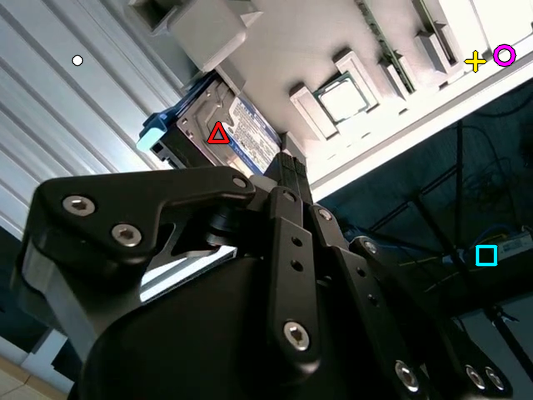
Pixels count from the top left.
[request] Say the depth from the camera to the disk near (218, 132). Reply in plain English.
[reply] I'd say 19.9 centimetres.
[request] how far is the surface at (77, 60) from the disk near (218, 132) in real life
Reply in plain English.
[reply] They're about 19.6 centimetres apart.
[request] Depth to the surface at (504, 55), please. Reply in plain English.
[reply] Close to 28.3 centimetres.
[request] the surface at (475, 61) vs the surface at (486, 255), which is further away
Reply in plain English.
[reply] It's the surface at (486, 255).
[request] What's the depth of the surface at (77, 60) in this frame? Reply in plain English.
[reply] Around 29.9 centimetres.
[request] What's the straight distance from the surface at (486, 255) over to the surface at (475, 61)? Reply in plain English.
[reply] Around 142.4 centimetres, point to point.
